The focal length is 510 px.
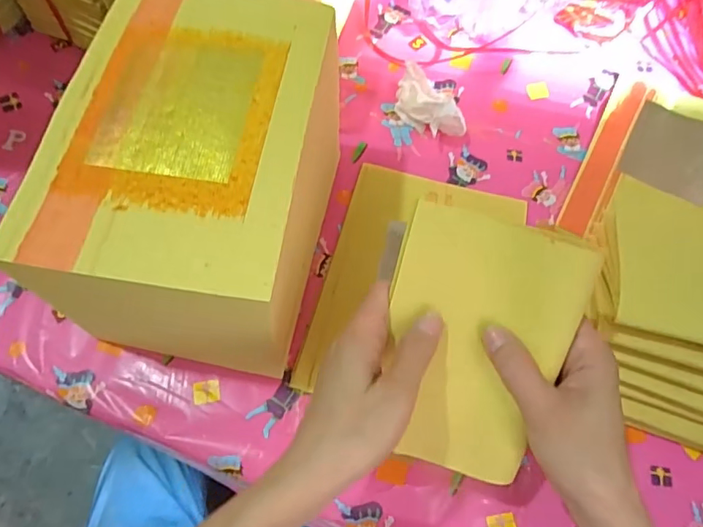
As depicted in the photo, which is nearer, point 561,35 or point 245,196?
point 245,196

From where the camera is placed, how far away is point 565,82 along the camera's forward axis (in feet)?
1.86

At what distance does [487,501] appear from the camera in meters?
0.38

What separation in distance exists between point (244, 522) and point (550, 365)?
0.19 metres

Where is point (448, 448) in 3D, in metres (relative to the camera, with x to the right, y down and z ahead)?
(0.062, 0.119, 0.327)

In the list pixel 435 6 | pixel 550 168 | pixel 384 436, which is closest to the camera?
pixel 384 436

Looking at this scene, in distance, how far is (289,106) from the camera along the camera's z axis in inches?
13.10

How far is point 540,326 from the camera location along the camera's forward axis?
11.71 inches

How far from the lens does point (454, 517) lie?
380mm

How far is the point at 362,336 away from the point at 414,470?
0.525 feet

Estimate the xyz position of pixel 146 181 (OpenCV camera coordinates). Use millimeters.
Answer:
(-124, -50, 309)

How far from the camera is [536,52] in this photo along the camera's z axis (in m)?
0.58

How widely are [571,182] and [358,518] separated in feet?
1.22

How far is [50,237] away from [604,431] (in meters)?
0.33

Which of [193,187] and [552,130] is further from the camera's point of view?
[552,130]

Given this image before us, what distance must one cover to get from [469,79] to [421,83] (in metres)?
0.07

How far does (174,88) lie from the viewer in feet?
1.11

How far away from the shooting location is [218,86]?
339 mm

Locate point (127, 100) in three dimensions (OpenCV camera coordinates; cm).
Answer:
(-14.6, -10.7, 33.3)

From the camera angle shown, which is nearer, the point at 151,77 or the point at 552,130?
the point at 151,77

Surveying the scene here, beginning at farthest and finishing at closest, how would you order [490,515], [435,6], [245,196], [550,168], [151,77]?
1. [435,6]
2. [550,168]
3. [490,515]
4. [151,77]
5. [245,196]

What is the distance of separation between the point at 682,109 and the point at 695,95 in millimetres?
29

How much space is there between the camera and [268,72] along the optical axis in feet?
1.13
